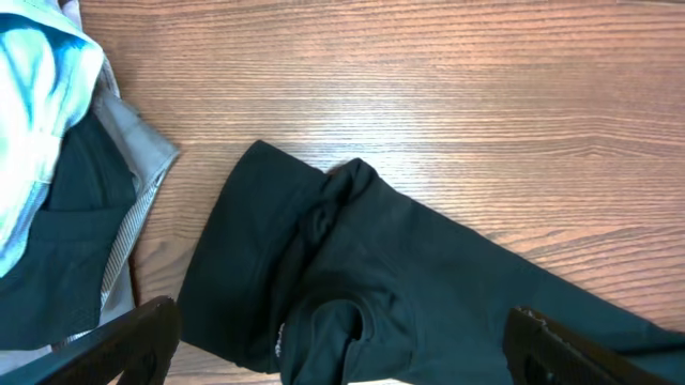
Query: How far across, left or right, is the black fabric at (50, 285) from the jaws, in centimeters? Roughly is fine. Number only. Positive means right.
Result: -19
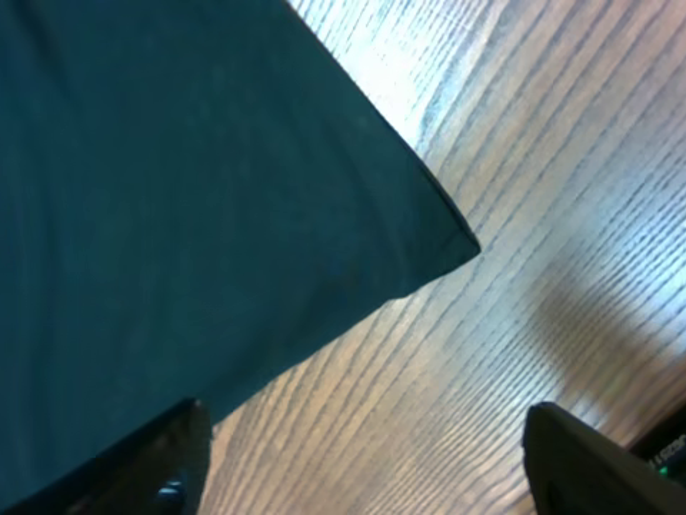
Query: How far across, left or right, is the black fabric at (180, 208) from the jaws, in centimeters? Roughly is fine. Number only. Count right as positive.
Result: -11
